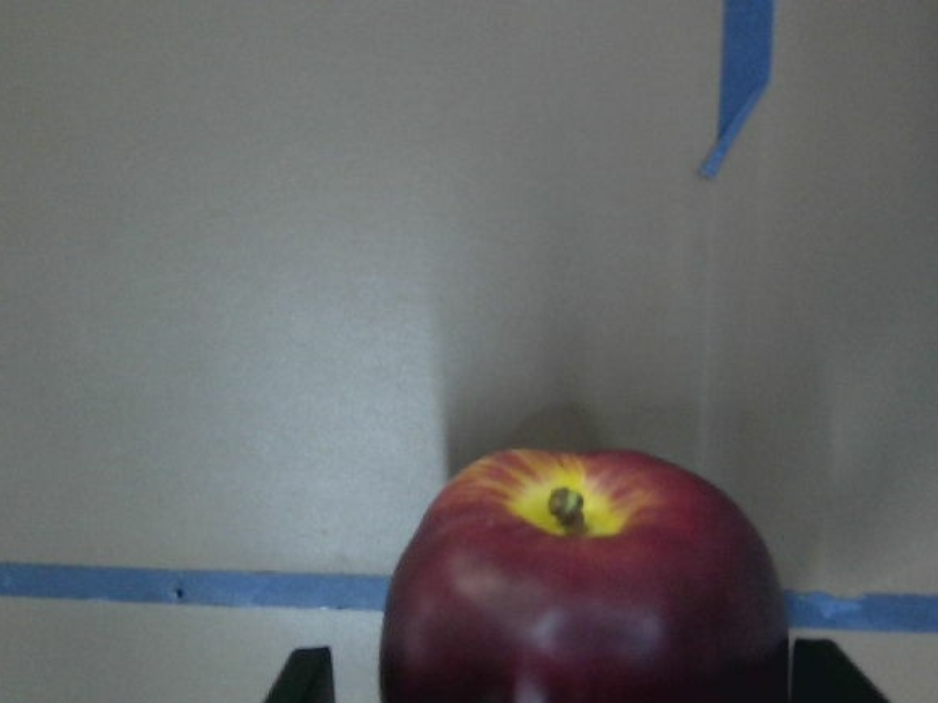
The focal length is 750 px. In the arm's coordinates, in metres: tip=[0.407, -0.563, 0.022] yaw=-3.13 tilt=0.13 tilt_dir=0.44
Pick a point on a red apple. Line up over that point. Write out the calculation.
Red apple: at (587, 624)
Where the gripper would land: (563, 605)
Gap right in the image ≈ 0.007 m
Gap up in the image ≈ 0.025 m, ignoring height (the point only appears below the landing spot because of the viewpoint)
Image right, in the arm's axes = (cos(yaw), sin(yaw)) = (cos(-3.13), sin(-3.13)) = (-1.000, -0.012)
Image up, in the arm's axes = (-sin(yaw), cos(yaw)) = (0.012, -1.000)
Move = gap right * image right + gap up * image up = 0.007 * (-1.000, -0.012) + 0.025 * (0.012, -1.000) = (-0.007, -0.025) m
Target = tip + move = (0.407, -0.563) + (-0.007, -0.025) = (0.400, -0.588) m
Distance to move = sqrt((-0.007)^2 + (-0.025)^2) = 0.026 m
Lined up before moving (within 0.02 m)? 0.026 >= 0.02, so no
